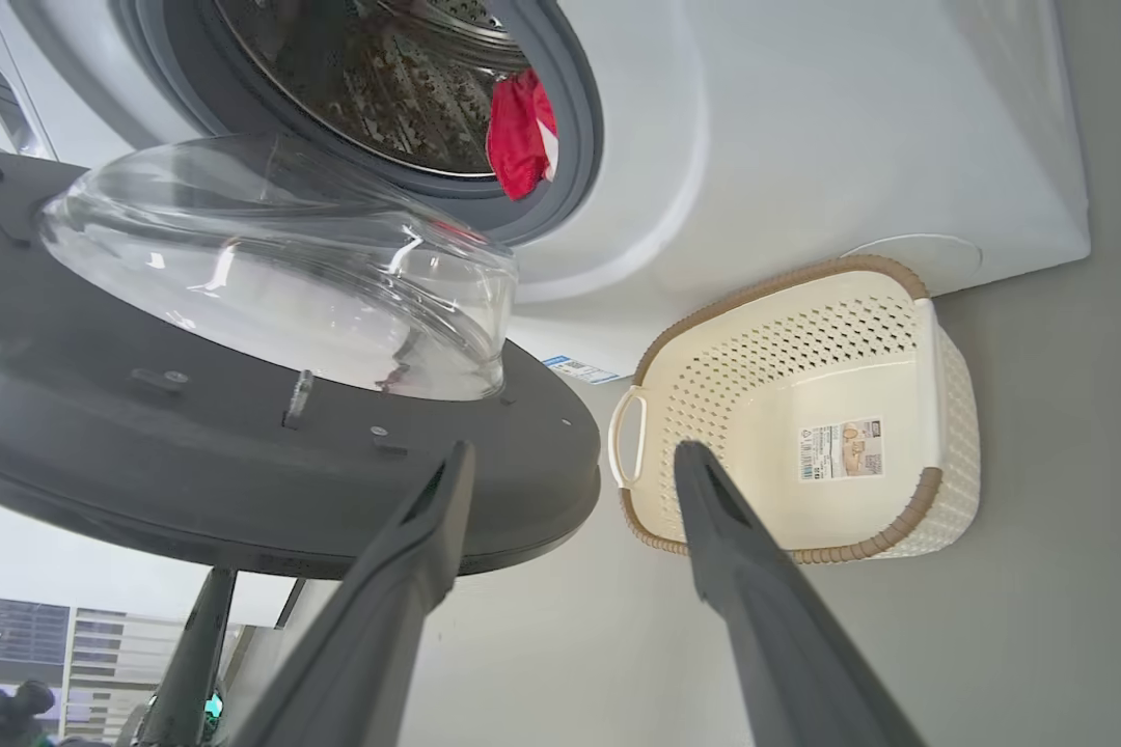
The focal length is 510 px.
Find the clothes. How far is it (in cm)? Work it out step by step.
Pixel: (522, 135)
Edge pixels: (518, 73), (525, 198)
Apparent size = sqrt((525 - 518)^2 + (198 - 73)^2) = 125 px
True size ≈ 10.9 cm
Distance from the camera = focal length * true size / apparent size = 510 * 10.9 / 125 = 44.5 cm
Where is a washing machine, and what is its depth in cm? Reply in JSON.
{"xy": [829, 155], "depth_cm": 29.7}
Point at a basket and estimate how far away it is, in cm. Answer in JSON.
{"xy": [948, 435], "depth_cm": 27.7}
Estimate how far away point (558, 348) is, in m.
0.693
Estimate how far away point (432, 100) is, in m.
0.563
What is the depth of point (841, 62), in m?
0.241
